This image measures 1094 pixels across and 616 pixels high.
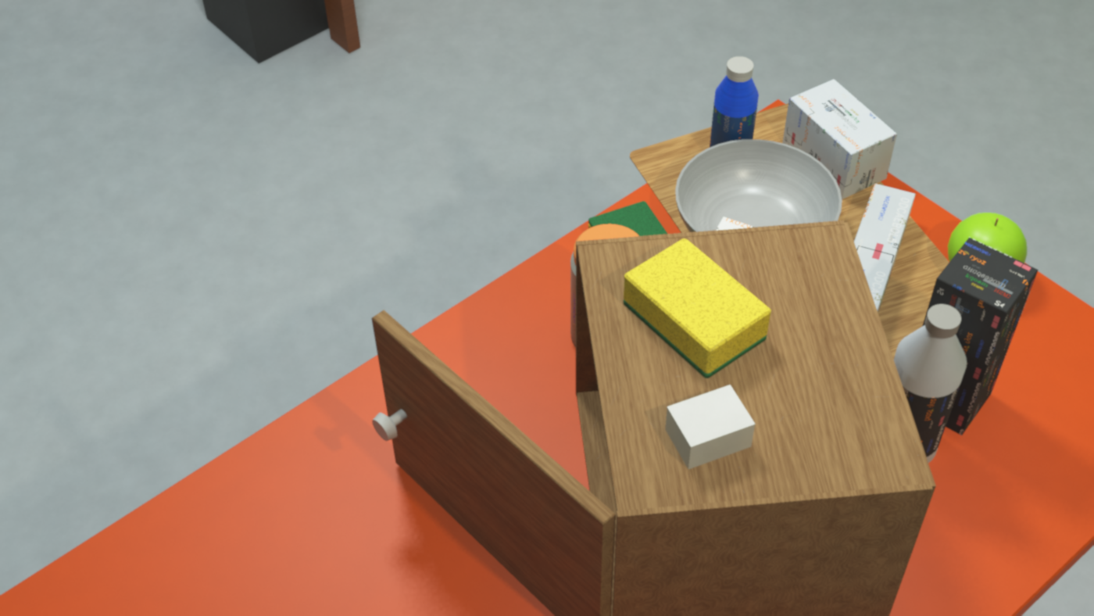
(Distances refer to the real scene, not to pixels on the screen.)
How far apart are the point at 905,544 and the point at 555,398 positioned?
1.388 feet

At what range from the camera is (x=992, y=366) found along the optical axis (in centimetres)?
134.7

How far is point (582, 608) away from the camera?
1205 millimetres

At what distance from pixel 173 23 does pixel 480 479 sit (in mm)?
2484

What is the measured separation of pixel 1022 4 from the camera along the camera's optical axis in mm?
3398

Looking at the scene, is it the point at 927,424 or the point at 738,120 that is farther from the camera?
the point at 738,120

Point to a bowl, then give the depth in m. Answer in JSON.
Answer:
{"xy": [756, 187], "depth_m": 1.626}

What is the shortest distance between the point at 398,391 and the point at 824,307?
39.1 centimetres

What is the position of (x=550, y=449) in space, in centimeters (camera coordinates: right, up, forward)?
(0.4, -14.4, 139.8)

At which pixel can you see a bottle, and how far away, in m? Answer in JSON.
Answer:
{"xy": [931, 373], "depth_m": 1.271}

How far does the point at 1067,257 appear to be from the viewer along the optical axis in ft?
9.316

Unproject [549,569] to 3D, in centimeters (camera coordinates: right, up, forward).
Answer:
(0.2, -23.1, 121.5)

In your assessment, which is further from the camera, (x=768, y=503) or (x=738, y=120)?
(x=738, y=120)

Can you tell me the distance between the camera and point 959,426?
4.577ft

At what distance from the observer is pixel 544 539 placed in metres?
1.185

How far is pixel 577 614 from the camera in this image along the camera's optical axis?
4.013 ft

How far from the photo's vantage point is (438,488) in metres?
1.327

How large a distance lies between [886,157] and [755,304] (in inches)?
20.86

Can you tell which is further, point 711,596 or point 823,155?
point 823,155
